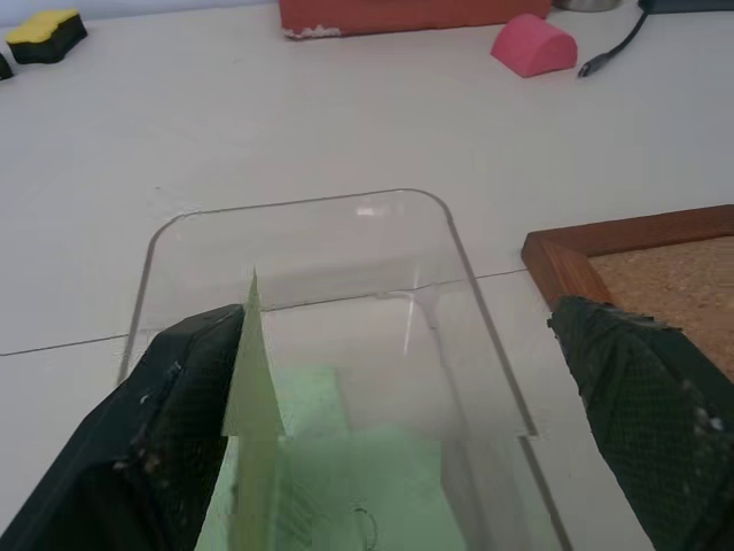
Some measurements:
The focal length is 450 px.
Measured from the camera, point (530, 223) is 243mm away.
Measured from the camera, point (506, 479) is 157mm away.
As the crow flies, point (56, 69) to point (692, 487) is 532mm.
